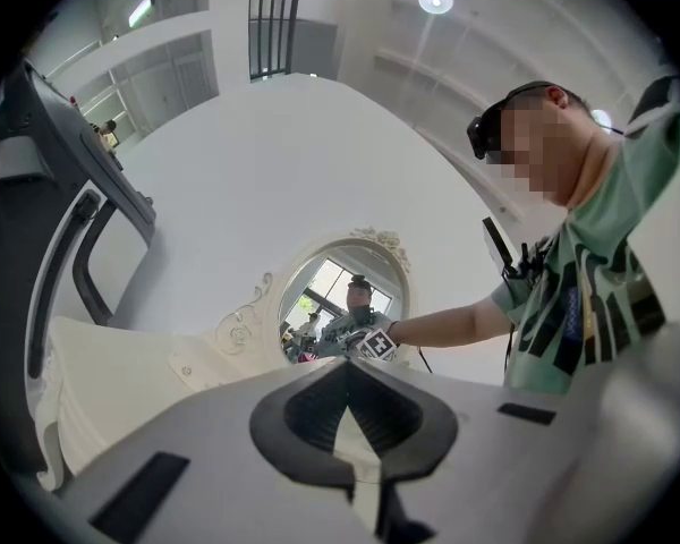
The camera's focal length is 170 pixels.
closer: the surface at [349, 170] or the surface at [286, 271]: the surface at [286, 271]
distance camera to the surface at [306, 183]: 78.0cm
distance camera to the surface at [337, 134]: 100.4cm
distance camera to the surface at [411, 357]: 60.2cm
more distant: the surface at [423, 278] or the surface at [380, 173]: the surface at [380, 173]
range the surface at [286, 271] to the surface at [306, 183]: 47.3cm
